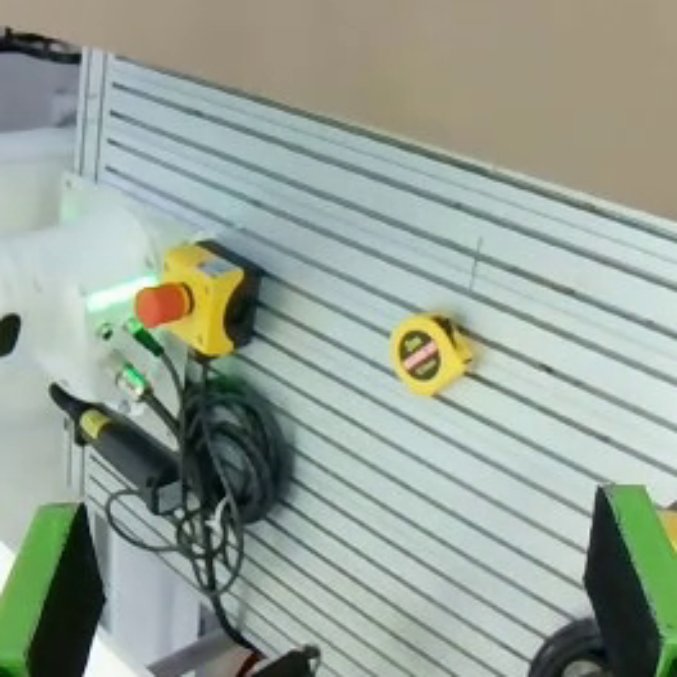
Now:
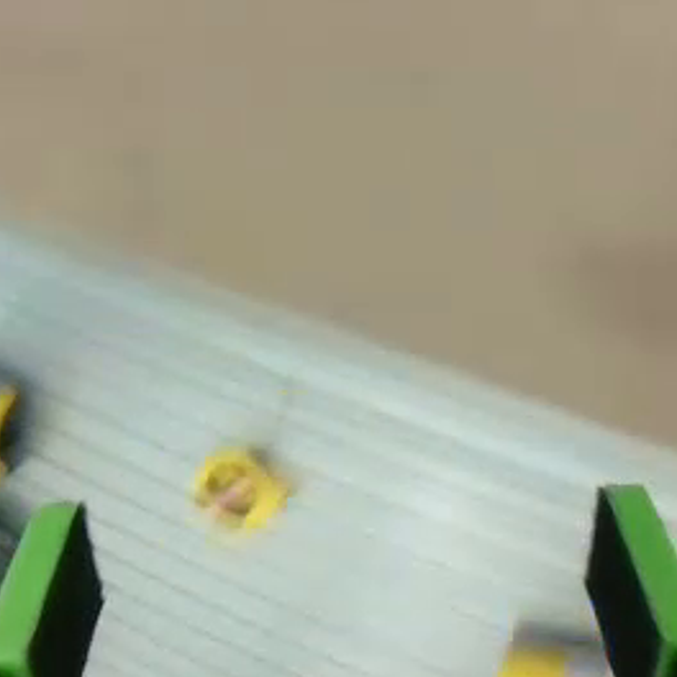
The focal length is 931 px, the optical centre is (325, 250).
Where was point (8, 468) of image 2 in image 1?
[233, 346]
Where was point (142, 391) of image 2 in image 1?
[352, 270]
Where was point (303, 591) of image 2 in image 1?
[481, 464]
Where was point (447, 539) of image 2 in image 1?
[609, 409]
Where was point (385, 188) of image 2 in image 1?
[505, 22]
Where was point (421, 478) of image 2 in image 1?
[587, 345]
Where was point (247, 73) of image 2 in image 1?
out of view
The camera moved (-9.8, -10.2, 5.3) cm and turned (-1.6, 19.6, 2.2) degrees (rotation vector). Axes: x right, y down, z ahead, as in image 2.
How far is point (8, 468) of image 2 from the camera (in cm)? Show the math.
Match in image 1: (233, 346)
Lens distortion: too large to triangulate
Depth ≈ 73.6 cm
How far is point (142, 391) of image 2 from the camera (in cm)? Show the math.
Match in image 1: (352, 270)
Lens distortion: small
Corrected for the turn = (352, 270) rotated by (1.6, -19.6, -2.2) degrees = (24, 249)
Parallax in y = 249 - 391 = -142 px
Pixels from centre = 249 - 250 = -1 px
Depth = (focal length * move down - pixels from centre * move ahead) / parallax = (931 * (-10.2) - (-1) * 5.3) / (-142) = (-9496.2 - (-5.3)) / (-142) = -9490.9 / (-142) = 66.8 cm
